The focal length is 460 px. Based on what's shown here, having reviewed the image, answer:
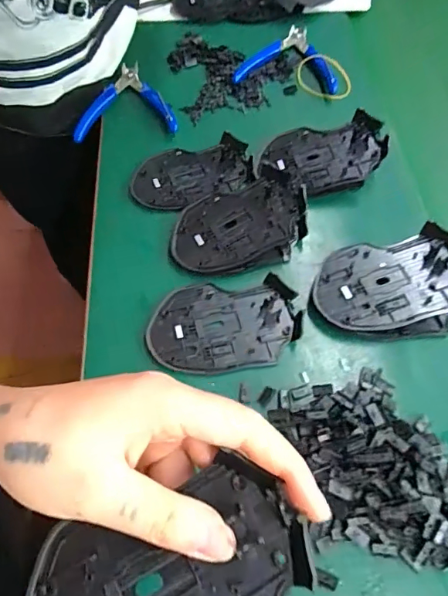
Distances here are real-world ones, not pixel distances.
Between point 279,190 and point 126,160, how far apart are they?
162 millimetres

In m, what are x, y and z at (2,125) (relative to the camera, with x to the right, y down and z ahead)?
(-0.262, -0.206, 0.501)

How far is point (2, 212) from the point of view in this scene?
4.167ft

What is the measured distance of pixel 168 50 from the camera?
52.6 cm

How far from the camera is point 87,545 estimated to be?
193mm

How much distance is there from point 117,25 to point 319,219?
315mm

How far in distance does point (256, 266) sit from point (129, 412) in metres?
0.222

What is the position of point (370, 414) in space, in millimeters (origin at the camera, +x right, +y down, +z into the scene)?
(96, 77, 331)

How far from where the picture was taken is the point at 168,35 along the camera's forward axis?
0.546 metres

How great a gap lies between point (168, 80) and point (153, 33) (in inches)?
3.91

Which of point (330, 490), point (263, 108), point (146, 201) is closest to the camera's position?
point (330, 490)

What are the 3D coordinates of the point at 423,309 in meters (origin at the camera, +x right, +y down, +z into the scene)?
(0.145, 0.006, 0.360)

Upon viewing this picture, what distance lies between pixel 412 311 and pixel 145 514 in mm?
256

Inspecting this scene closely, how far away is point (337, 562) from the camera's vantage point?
29.7 centimetres

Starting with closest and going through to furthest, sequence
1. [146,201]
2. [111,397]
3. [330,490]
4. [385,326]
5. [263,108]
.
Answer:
1. [111,397]
2. [330,490]
3. [385,326]
4. [146,201]
5. [263,108]

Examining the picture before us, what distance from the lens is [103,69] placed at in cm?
49.9

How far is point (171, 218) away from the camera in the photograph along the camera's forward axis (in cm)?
41.1

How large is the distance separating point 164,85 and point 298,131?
0.172 metres

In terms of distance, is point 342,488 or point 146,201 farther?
point 146,201

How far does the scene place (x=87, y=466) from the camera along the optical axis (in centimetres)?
18.1

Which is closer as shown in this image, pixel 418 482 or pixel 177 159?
pixel 418 482

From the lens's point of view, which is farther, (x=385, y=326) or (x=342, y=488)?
(x=385, y=326)

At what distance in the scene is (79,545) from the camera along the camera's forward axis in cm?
19.3
